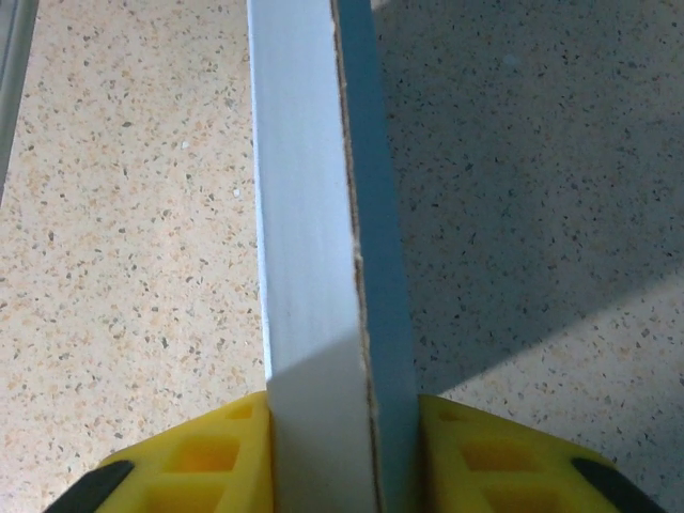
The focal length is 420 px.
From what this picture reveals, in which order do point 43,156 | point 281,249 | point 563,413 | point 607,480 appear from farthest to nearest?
point 43,156 → point 563,413 → point 281,249 → point 607,480

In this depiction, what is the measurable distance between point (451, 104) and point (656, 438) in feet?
0.659

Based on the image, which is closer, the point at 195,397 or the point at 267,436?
the point at 267,436

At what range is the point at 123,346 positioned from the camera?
21.0 cm

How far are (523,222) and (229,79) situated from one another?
0.600 feet

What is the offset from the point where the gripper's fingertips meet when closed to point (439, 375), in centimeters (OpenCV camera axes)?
(4.6, 2.2, 11.5)

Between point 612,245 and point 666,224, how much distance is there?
32mm

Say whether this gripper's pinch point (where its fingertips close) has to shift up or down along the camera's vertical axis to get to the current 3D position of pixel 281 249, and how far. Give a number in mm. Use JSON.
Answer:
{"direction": "up", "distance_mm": 37}

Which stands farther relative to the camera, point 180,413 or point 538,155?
point 538,155

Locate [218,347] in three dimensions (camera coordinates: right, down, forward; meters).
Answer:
(-0.063, 0.044, 0.210)

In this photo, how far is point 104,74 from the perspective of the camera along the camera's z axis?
0.240m

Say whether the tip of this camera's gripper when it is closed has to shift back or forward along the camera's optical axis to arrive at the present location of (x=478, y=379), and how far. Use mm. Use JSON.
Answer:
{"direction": "forward", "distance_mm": 114}

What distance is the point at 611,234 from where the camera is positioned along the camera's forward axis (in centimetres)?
22.2

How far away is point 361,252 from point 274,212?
0.019m

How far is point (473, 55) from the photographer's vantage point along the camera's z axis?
0.796 ft

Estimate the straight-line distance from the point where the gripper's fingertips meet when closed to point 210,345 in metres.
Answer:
0.136

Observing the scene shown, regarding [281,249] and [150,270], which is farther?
[150,270]

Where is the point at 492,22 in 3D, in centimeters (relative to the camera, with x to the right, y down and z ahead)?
(8.8, -14.2, 24.7)

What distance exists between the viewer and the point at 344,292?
0.072 metres

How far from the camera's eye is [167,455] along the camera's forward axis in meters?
0.065

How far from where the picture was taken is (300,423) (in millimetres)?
72

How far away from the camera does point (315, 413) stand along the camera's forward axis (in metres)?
0.071

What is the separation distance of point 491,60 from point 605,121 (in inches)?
2.88

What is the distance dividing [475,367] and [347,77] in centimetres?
16.9

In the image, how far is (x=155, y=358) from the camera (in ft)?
0.686

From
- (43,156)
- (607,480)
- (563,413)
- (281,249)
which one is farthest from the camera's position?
(43,156)

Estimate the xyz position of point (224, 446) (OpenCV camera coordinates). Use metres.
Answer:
(-0.020, 0.032, 0.071)
